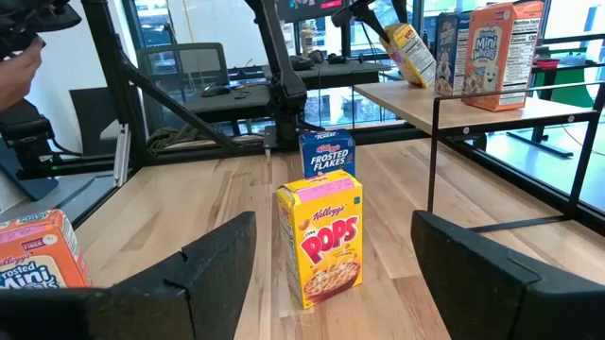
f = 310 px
From the hand camera's perspective, the orange box seen at (41, 253) is offset from the gripper centerline by 10 cm down.
To line up with the orange box seen at (41, 253), the gripper must shift left.
Counting only the direction the gripper points, the blue cereal box seen at (326, 146) is ahead of the jaw tips by 31 cm.
Looking down the gripper's axis, the fingertips are behind the orange box seen at (41, 253) by 12 cm.
